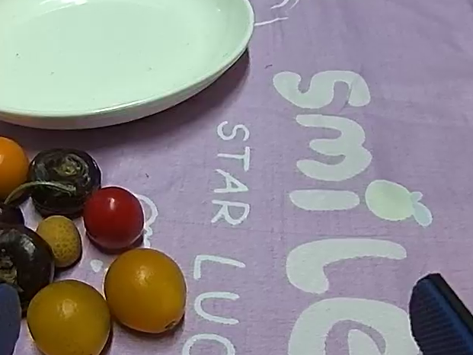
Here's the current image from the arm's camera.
Prompt: Which side of the photo is the white plate @ <94, 39> on, left or right?
Response: left

Prompt: Suppose the orange @ <145, 283> gets nudged to the right in the picture; would it end up more centred?
Response: yes

Prompt: Imagine showing someone this image flipped left-to-right; which object would they see farther left, the orange @ <145, 283> or the yellow-orange round fruit @ <69, 315>?
Response: the orange

